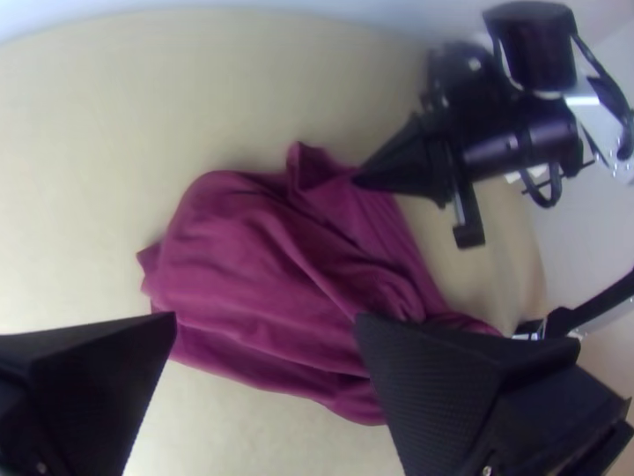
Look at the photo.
Pixel column 100, row 128 vs pixel column 225, row 63: is the first one nearer the camera? Answer yes or no. -> yes
Determine whether pixel column 202, row 326 is located at a distance greater than 46 cm from the camera. Answer yes or no. -> no
Distance of pixel column 464, row 165 from the lens, in cm? Tell me briefly. -> I'd estimate 21.5 cm.
Work out how far pixel column 464, row 165 is from pixel column 202, row 326. In cm, please. Tell me briefly. -> 23.7 cm or so.
What distance separates pixel column 225, row 63 from pixel column 100, row 128, in cm? Tell me briefly. -> Best guess: 17.4 cm.
